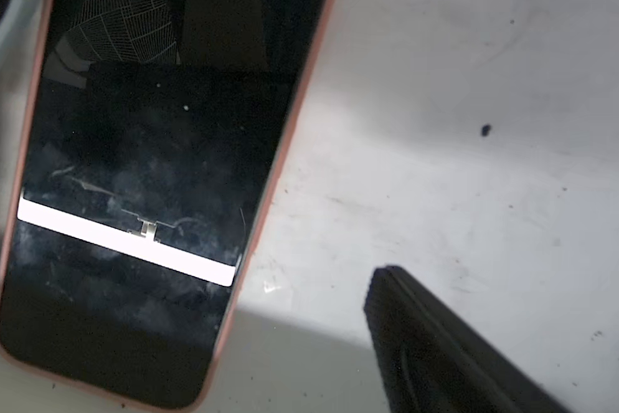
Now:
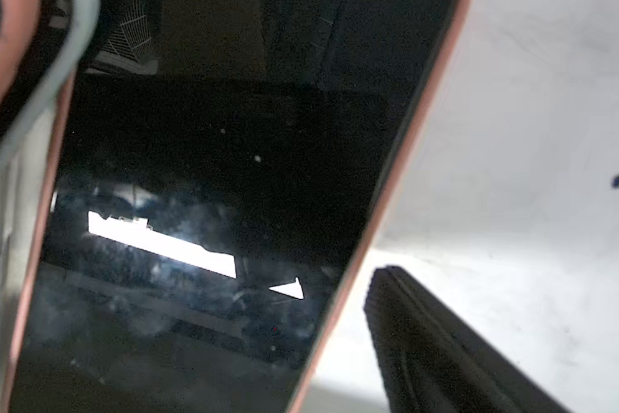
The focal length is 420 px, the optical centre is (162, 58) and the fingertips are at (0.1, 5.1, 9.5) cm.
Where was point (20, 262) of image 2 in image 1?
[4, 204]
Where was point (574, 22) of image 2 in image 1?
[437, 0]
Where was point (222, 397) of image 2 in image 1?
[168, 312]
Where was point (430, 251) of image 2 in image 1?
[338, 192]
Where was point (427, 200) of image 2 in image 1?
[332, 149]
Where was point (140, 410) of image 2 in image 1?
[101, 322]
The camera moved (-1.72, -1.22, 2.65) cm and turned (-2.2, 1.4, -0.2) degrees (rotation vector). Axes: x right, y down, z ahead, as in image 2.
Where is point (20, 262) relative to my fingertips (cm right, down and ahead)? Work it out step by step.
In image 1: (4, 204)
Lens distortion: small
With the camera's turn undone = (4, 204) rotated by (2.2, -1.4, 0.2) degrees = (-6, 187)
Shift in y = 187 − 262 = -75 px
Pixels from centre = 187 − 58 = 129 px
Depth = (focal length × move down − pixels from centre × move ahead) / shift = (420 × (-1.22) − 129 × 2.65) / (-75) = (-512.4 − 341.85) / (-75) = -854.25 / (-75) = 11.4 cm
Right of the camera ≈ -3.9 cm
Down from the camera ≈ 5.2 cm
From the fingertips = (right, down, depth) − fingertips = (-3.9, 5.2, 11.4) − (0.1, 5.1, 9.5) = (-4.0, 0.1, 1.9) cm
Between the fingers? no
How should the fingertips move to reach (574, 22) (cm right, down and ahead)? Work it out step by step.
In image 1: (437, 0)
Lens distortion: small
With the camera's turn undone = (437, 0) rotated by (2.2, -1.4, 0.2) degrees = (424, -15)
Shift in x = 424 − 574 = -150 px
Pixels from centre = 424 − 162 = 262 px
Depth = (focal length × move right − pixels from centre × move ahead) / shift = (420 × (-1.72) − 262 × 2.65) / (-150) = (-722.4 − 694.3) / (-150) = -1416.7 / (-150) = 9.4 cm
Right of the camera = (x − centre x) × depth / focal length = (574 − 162) × 9.4 / 420 = 9.2 cm
Down from the camera = (y − centre y) × depth / focal length = (22 − 58) × 9.4 / 420 = -0.8 cm
From the fingertips = (right, down, depth) − fingertips = (9.2, -0.8, 9.4) − (0.1, 5.1, 9.5) = (9.1, -5.9, -0.1) cm
Between the fingers? no
